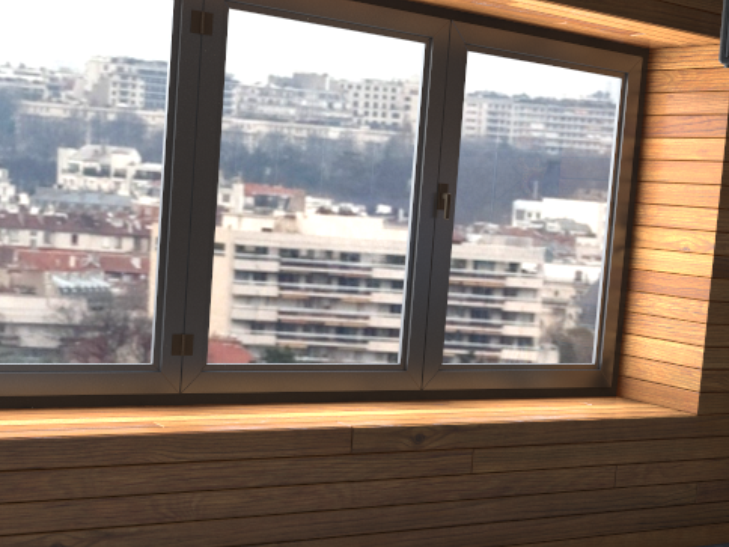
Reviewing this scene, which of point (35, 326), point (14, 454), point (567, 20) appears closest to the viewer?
point (14, 454)

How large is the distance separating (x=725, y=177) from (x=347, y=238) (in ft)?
4.89

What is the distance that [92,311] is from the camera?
4.25 m

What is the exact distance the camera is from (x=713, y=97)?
5.08 meters

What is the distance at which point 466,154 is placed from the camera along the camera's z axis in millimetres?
4962

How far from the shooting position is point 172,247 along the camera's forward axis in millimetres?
4352

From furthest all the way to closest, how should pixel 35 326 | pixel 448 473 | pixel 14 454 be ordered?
pixel 448 473, pixel 35 326, pixel 14 454

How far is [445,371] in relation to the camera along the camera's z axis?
4.97 meters

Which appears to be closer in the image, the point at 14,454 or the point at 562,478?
the point at 14,454

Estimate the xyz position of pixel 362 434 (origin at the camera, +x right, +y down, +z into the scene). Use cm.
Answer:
(-1, 51, 425)

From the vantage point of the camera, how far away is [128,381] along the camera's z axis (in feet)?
14.1

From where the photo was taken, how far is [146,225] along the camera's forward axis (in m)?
4.32

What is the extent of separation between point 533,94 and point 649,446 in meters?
1.41

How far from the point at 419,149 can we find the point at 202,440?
1.45 m

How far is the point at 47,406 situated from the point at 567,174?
2.21 meters

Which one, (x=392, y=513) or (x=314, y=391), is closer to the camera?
(x=392, y=513)

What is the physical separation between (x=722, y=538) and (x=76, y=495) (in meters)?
2.70

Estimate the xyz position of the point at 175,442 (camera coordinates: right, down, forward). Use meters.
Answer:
(-0.55, 0.49, 3.91)

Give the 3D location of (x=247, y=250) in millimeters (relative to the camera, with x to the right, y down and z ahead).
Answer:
(-386, -73, 4518)

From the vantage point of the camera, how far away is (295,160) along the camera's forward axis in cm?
459

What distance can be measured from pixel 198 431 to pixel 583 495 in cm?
157

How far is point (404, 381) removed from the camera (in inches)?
192

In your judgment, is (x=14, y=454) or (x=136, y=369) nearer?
(x=14, y=454)
